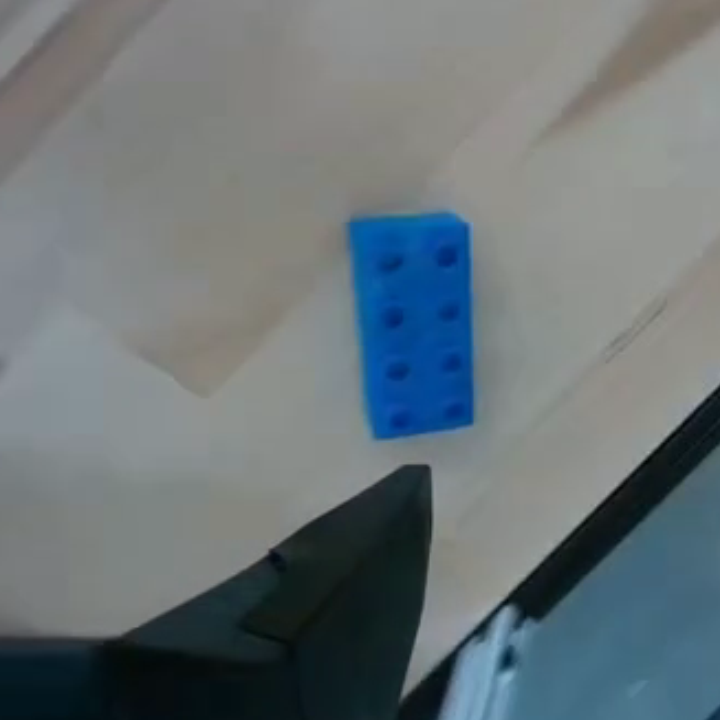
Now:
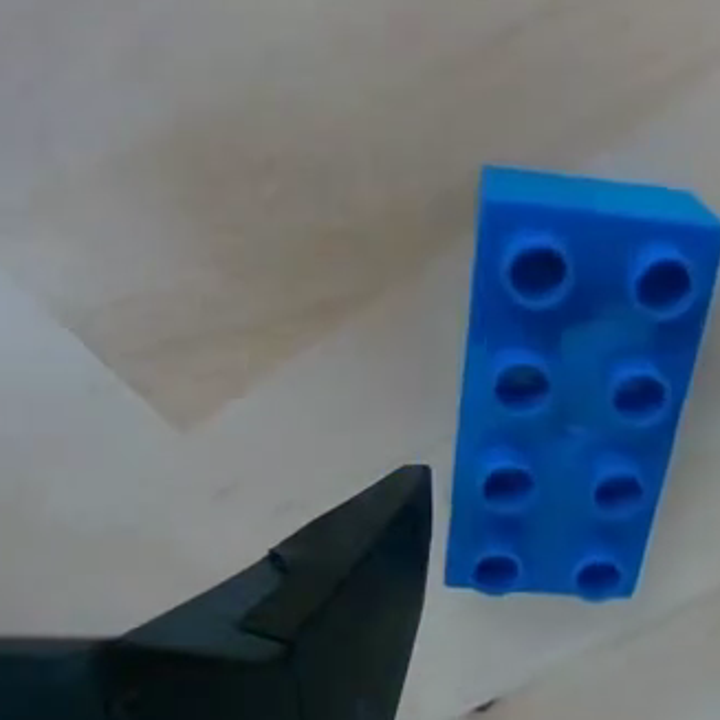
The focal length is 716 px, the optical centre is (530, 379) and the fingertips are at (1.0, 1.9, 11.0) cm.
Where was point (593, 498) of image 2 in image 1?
[441, 368]
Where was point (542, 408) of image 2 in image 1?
[404, 328]
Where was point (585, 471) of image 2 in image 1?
[433, 355]
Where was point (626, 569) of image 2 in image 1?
[467, 404]
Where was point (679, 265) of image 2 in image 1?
[450, 246]
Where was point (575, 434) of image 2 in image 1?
[424, 337]
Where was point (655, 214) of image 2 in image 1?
[431, 223]
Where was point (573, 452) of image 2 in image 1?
[425, 347]
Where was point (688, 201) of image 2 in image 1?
[449, 216]
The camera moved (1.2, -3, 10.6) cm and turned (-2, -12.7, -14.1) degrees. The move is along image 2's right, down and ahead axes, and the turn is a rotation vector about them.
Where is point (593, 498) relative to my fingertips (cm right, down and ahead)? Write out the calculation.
In image 1: (441, 368)
Lens distortion: small
Corrected for the turn = (441, 368) rotated by (2, 12.7, 14.1) degrees = (607, 341)
Parallax in y = 341 - 498 = -157 px
Pixels from centre = 341 - 379 = -38 px
Depth = (focal length * move down - pixels from centre * move ahead) / parallax = (716 * (-3) - (-38) * 10.6) / (-157) = (-2148 - (-402.8)) / (-157) = -1745.2 / (-157) = 11.1 cm
Right of the camera = (x - centre x) * depth / focal length = (593 - 530) * 11.1 / 716 = 1.0 cm
Down from the camera = (y - centre y) * depth / focal length = (498 - 379) * 11.1 / 716 = 1.8 cm
From the fingertips = (right, down, depth) - fingertips = (1.0, 1.8, 11.1) - (1.0, 1.9, 11.0) = (0.0, -0.1, 0.1) cm
Would closing now pinch that exact spot? yes
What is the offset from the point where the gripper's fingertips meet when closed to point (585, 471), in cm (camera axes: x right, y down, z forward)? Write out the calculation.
In image 1: (433, 355)
Lens distortion: small
Corrected for the turn = (433, 355) rotated by (2, 12.7, 14.1) degrees = (603, 327)
Parallax in y = 327 - 471 = -144 px
Pixels from centre = 327 - 379 = -52 px
Depth = (focal length * move down - pixels from centre * move ahead) / parallax = (716 * (-3) - (-52) * 10.6) / (-144) = (-2148 - (-551.2)) / (-144) = -1596.8 / (-144) = 11.1 cm
Right of the camera = (x - centre x) * depth / focal length = (585 - 530) * 11.1 / 716 = 0.9 cm
Down from the camera = (y - centre y) * depth / focal length = (471 - 379) * 11.1 / 716 = 1.4 cm
From the fingertips = (right, down, depth) - fingertips = (0.9, 1.4, 11.1) - (1.0, 1.9, 11.0) = (-0.1, -0.5, 0.1) cm
Would closing now pinch that exact spot? yes
